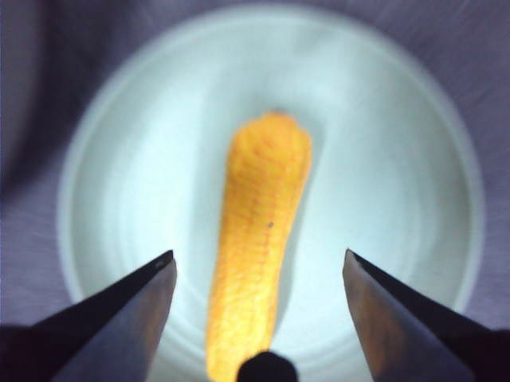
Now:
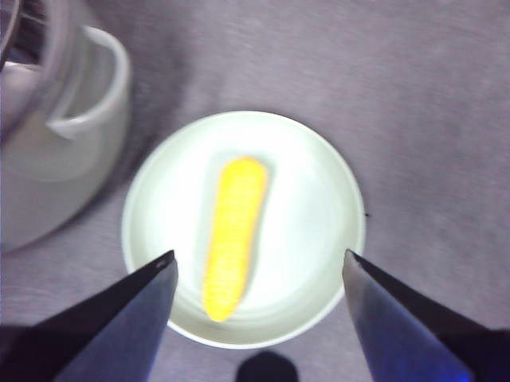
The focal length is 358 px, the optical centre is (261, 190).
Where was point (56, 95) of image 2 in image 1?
out of view
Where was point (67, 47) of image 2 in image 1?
out of view
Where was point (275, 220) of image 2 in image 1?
[321, 221]
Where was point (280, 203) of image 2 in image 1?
[333, 192]
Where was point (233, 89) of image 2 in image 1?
out of view
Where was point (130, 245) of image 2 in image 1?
[75, 270]
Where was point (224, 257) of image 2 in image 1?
[240, 308]
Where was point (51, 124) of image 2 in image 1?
out of view
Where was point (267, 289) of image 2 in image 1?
[304, 328]
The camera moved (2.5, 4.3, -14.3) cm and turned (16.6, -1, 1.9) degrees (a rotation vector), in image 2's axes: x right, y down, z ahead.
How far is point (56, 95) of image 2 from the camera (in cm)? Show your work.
Same point in image 1: out of view, so can't triangulate
Depth by eye ≈ 21.3 cm
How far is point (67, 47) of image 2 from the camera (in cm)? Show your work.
Same point in image 1: out of view, so can't triangulate
Depth by eye ≈ 21.4 cm
